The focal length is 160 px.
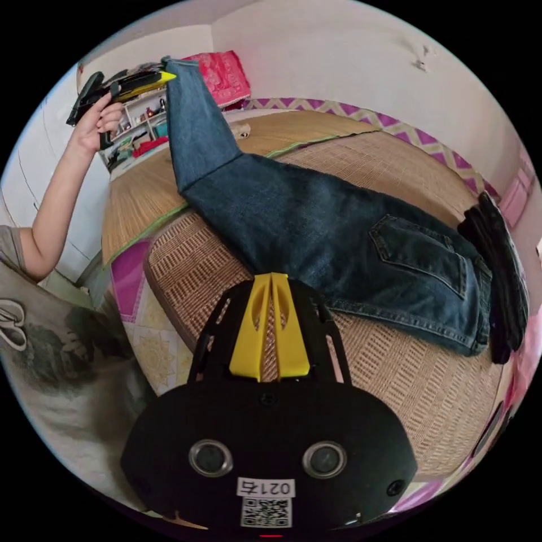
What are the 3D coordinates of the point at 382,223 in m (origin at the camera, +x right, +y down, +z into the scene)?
(0.278, -0.137, 0.342)

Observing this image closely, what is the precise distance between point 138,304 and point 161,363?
0.16m

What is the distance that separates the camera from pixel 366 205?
37.9 cm

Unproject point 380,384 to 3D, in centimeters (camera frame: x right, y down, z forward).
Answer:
(18.9, 19.0, 20.9)

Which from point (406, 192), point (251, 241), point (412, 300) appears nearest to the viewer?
point (412, 300)

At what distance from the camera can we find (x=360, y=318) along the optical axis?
0.27 metres

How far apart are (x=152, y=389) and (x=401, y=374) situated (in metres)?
0.49

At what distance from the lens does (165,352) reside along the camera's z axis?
0.26m

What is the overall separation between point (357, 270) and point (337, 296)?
0.07 meters

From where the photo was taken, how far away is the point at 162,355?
0.26m

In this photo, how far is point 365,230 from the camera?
0.34 m

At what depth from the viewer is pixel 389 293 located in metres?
0.23

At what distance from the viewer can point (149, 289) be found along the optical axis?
319 mm

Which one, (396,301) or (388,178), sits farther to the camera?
(388,178)

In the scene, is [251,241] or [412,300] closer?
[412,300]

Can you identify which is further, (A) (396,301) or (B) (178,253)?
(B) (178,253)

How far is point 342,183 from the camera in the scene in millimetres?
427

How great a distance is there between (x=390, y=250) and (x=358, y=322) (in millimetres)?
160

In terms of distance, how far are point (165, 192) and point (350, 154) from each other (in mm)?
889

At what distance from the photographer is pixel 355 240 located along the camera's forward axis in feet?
1.07

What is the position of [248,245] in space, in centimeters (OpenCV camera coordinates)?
(-5.2, -6.5, 32.8)

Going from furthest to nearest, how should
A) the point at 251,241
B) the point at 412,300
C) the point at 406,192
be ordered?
1. the point at 406,192
2. the point at 251,241
3. the point at 412,300

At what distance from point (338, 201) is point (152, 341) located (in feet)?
1.86
